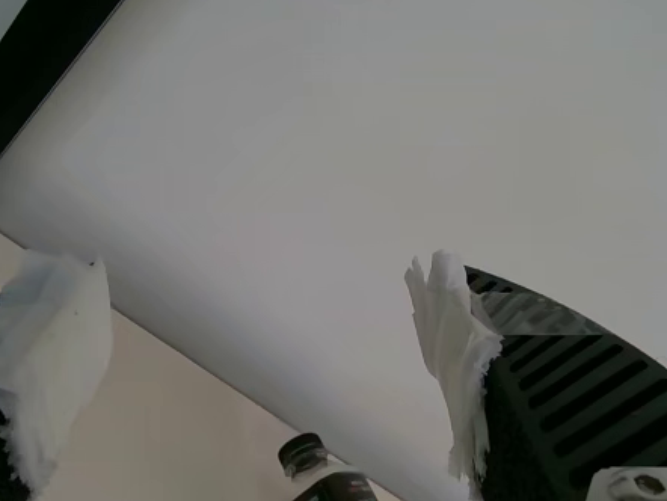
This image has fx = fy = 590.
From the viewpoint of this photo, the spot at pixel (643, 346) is 56 cm away.
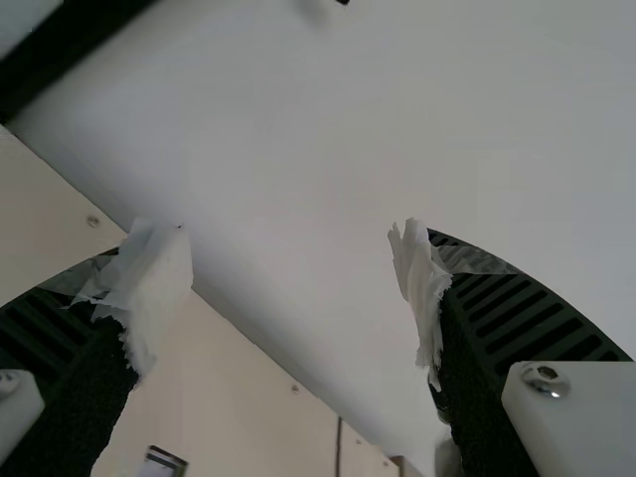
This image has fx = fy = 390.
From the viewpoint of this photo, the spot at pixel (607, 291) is 53 cm away.
